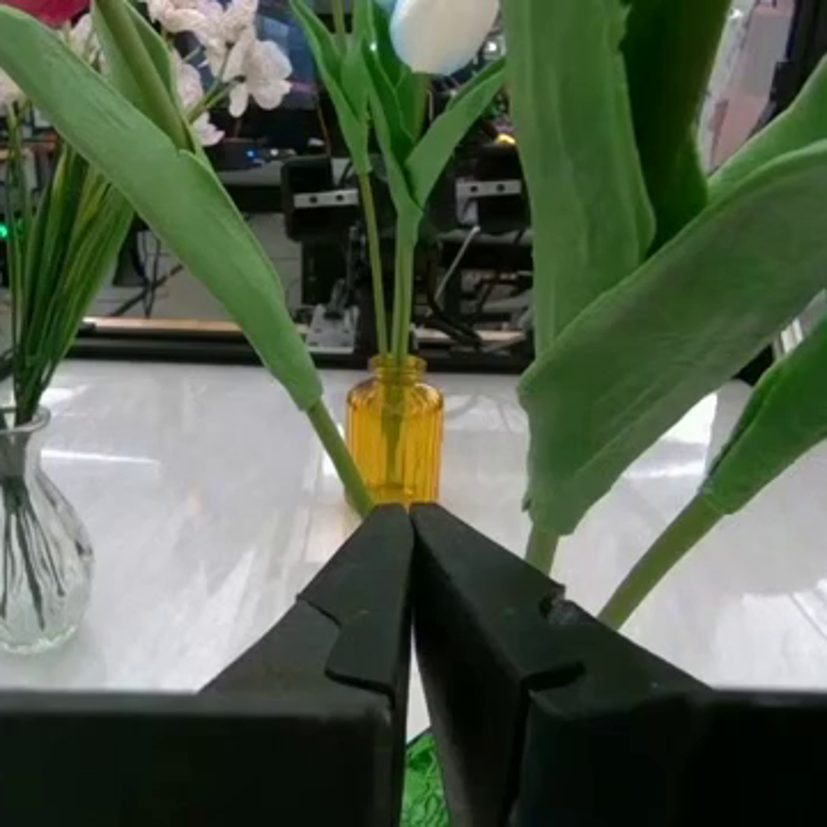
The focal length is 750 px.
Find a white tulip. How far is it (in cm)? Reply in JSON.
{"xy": [439, 47], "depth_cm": 27.9}
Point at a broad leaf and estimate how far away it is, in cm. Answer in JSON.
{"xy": [653, 345], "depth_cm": 8.5}
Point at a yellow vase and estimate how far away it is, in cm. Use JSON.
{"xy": [393, 403], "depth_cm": 45.9}
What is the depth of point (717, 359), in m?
0.084
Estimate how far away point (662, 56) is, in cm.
7.4
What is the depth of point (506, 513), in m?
0.483
